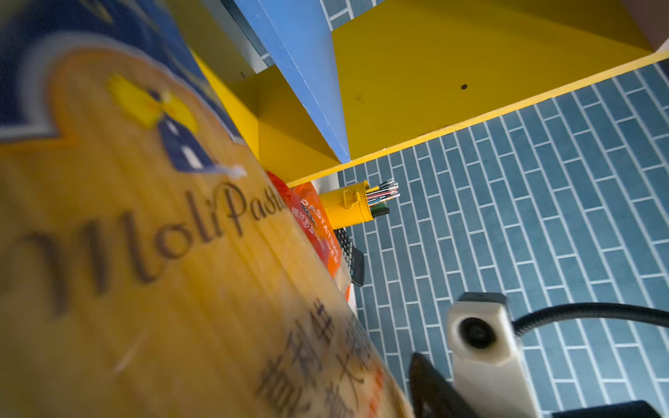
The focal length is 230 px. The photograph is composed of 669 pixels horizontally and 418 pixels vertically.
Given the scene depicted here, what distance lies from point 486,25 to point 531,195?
0.54 metres

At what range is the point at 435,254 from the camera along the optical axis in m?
0.68

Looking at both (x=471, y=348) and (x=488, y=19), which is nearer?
(x=471, y=348)

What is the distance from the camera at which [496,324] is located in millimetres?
119

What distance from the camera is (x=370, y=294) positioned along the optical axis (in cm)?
73.3

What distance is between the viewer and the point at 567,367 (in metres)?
0.53

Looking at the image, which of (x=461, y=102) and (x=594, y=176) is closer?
(x=461, y=102)

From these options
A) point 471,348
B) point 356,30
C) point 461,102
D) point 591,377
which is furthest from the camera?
point 591,377

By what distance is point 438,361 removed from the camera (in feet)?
2.06

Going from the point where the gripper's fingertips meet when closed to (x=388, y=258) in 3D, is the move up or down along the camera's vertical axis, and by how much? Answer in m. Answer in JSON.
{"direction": "down", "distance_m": 0.040}

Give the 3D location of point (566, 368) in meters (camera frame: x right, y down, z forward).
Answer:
(0.544, 0.292, 0.527)

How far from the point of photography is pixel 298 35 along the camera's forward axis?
17.7 centimetres

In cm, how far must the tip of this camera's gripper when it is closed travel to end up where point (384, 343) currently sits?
67.4

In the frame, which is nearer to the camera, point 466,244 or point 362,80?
point 362,80

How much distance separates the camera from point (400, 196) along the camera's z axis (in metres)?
0.76

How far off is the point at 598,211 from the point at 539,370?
1.239 feet

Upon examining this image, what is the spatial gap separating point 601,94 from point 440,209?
1.509ft

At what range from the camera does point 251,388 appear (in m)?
0.06

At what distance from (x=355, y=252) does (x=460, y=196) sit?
344 millimetres

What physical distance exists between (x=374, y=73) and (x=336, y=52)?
7.3 centimetres

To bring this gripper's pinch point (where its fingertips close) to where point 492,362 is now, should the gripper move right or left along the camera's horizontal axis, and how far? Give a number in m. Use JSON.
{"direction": "right", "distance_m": 0.089}

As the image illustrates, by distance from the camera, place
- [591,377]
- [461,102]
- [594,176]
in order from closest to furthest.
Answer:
[461,102] → [591,377] → [594,176]

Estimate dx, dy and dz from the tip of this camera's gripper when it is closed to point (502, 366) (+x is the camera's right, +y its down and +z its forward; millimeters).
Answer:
(93, 16, 28)

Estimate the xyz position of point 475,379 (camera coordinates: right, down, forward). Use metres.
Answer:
(0.082, 0.077, 0.128)

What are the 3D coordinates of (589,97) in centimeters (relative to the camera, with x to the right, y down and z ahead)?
(68.5, -31.8, 61.1)

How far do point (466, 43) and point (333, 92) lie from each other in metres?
0.15

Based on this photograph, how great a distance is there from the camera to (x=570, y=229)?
572mm
